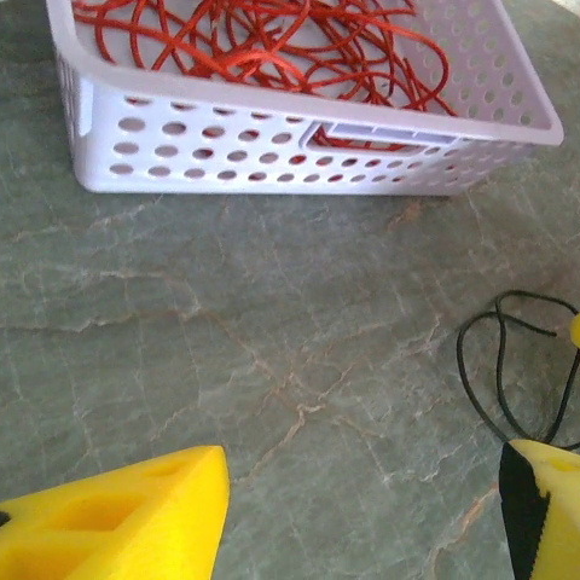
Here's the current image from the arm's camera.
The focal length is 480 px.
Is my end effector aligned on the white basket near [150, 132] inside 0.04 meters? No
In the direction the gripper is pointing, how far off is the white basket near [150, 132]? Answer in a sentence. To be level with the white basket near [150, 132], the gripper must still advance 109 millimeters.
